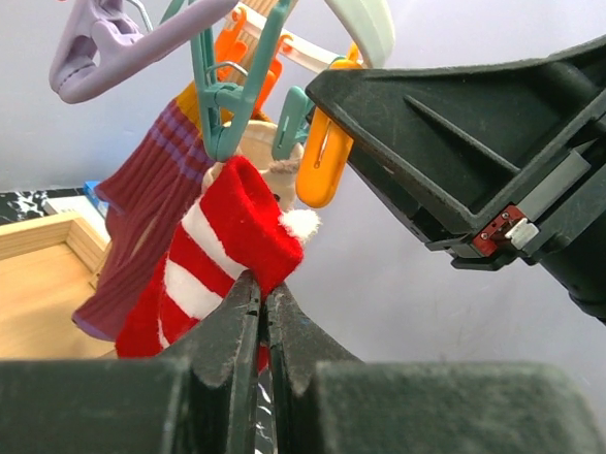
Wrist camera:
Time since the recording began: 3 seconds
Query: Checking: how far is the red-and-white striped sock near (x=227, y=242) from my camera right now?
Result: about 145 millimeters
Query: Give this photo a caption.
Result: A dark gripper holds a striped sock near a hanger with colorful plastic clips.
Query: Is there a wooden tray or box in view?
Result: Yes, a light wooden tray or box is on the left.
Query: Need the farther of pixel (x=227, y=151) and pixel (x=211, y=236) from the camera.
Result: pixel (x=227, y=151)
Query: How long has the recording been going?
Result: The recording has been going for 3 seconds.
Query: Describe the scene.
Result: A dark gripper reaches up from the bottom toward a red-and-white striped sock, with other socks and pastel and orange clips around it. Another black gripper comes in from the right and meets an orange clip. Behind them are a plain pale wall and a light wooden tray or box on the left.
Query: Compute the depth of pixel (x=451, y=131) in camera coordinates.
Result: about 160 millimeters
